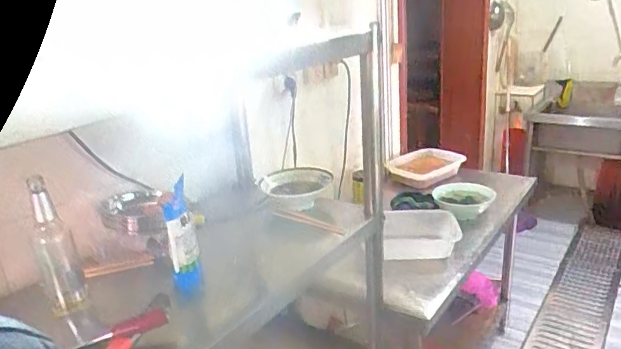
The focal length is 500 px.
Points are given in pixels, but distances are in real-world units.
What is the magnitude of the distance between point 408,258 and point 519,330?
1234 mm

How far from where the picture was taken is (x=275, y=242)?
1356 millimetres

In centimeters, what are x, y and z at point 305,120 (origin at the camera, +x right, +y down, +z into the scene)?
(-1.1, -11.2, 102.6)

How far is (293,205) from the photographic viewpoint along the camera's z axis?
124.8 cm

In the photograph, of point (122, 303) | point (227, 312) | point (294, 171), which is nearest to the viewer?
point (122, 303)

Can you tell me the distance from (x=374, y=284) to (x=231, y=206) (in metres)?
0.46

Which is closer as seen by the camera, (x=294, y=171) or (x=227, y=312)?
(x=294, y=171)

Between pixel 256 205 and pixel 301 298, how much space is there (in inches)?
14.58

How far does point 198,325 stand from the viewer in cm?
109.7

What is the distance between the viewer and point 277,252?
1.36 metres

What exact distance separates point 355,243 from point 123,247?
25.21 inches

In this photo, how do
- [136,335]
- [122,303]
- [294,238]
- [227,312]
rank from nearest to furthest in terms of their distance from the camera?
1. [136,335]
2. [122,303]
3. [294,238]
4. [227,312]

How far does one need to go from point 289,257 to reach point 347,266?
0.676 ft

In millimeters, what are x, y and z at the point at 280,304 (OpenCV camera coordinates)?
(-83, 363, 1396)

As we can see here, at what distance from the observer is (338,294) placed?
1.49 meters

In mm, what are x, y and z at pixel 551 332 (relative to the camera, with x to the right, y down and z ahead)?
(1210, 793, 2508)

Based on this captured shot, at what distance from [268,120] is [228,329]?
670mm

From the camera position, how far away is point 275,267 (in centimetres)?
137.7

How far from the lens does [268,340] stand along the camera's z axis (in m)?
1.50

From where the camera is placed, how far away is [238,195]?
140.8cm

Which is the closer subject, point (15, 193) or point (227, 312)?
point (15, 193)

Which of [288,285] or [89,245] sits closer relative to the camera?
[89,245]

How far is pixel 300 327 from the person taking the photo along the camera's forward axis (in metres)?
1.50
